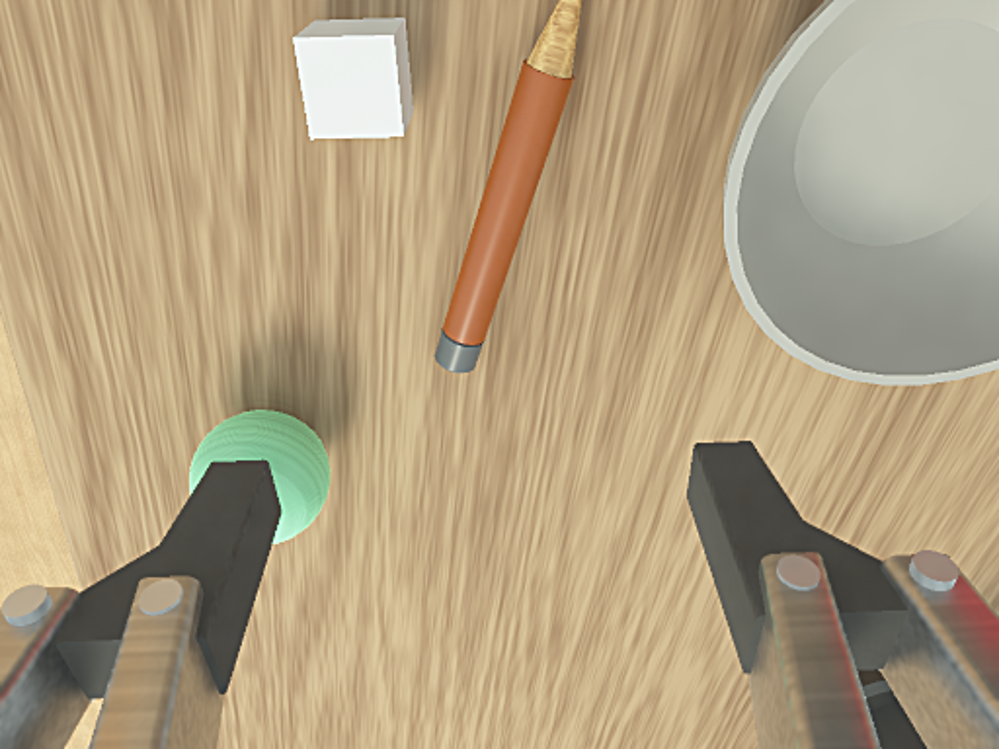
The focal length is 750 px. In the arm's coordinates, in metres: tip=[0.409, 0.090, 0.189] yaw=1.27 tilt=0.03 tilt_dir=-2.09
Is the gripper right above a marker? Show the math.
Marker: at (510, 188)
Spot straight below the gripper: (495, 204)
Error right in the picture ≈ 0.004 m
Error up in the picture ≈ 0.005 m
Picture right, in the arm's axes = (cos(yaw), sin(yaw)) = (cos(1.27), sin(1.27)) = (0.296, 0.955)
Picture up, in the arm's axes = (-sin(yaw), cos(yaw)) = (-0.955, 0.296)
Move = error right × picture right + error up × picture up = 0.004 × (0.296, 0.955) + 0.005 × (-0.955, 0.296) = (-0.004, 0.005) m
Target = tip + move = (0.409, 0.090) + (-0.004, 0.005) = (0.405, 0.095) m
Distance to move = √((-0.004)² + 0.005²) = 0.006 m
Lined up (within 0.02 m)? 0.006 < 0.02, so yes
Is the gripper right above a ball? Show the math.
Ball: at (285, 457)
Spot straight below the gripper: (495, 204)
Error right in the picture ≈ -0.065 m
Error up in the picture ≈ -0.069 m
Picture right, in the arm's axes = (cos(yaw), sin(yaw)) = (cos(1.27), sin(1.27)) = (0.296, 0.955)
Picture up, in the arm's axes = (-sin(yaw), cos(yaw)) = (-0.955, 0.296)
Move = error right × picture right + error up × picture up = -0.065 × (0.296, 0.955) + (-0.069) × (-0.955, 0.296) = (0.047, -0.082) m
Target = tip + move = (0.409, 0.090) + (0.047, -0.082) = (0.456, 0.008) m
Distance to move = √(0.047² + (-0.082)²) = 0.095 m
Lined up (within 0.02 m)? 0.095 ≥ 0.02, so no
